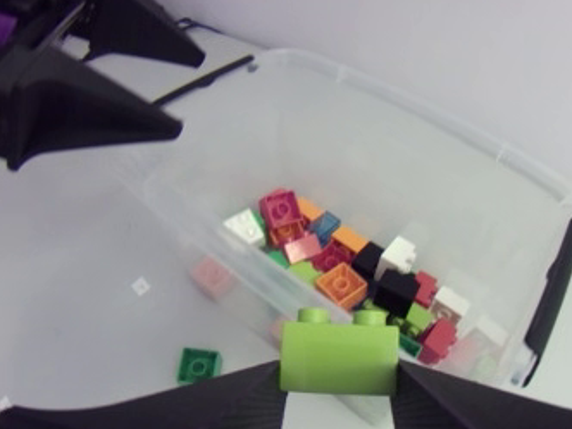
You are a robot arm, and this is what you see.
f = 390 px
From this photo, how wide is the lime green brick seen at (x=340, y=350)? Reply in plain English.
Something like 19 millimeters.
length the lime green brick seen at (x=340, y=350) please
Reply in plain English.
31 millimeters, roughly.
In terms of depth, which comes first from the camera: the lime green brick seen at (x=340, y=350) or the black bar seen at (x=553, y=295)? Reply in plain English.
Closer: the lime green brick
